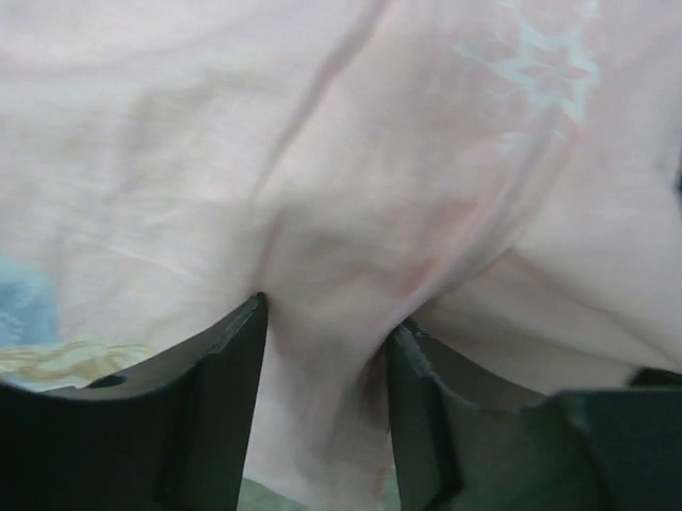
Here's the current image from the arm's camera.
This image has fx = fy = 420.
(1) Report the depth value at the spot at column 95, row 187. Give it in mm.
Solution: From where the picture was taken, the spot at column 95, row 187 is about 158 mm away.
(2) Which object lies further away from the lens, the spot at column 347, row 169 or the spot at column 230, row 398?
Solution: Looking at the spot at column 347, row 169 and the spot at column 230, row 398, the one further back is the spot at column 347, row 169.
(3) Please determine whether the spot at column 236, row 132 is closer to the camera than the spot at column 488, row 391.
Solution: no
(4) Farther one, the spot at column 95, row 113 or the spot at column 216, row 494?
Solution: Given the spot at column 95, row 113 and the spot at column 216, row 494, the farther one from the lens is the spot at column 95, row 113.
(5) Length of the straight line joining the spot at column 95, row 113 and the spot at column 95, row 187? Give it in mm.
Solution: In the real scene, the spot at column 95, row 113 and the spot at column 95, row 187 are separated by 28 mm, point to point.
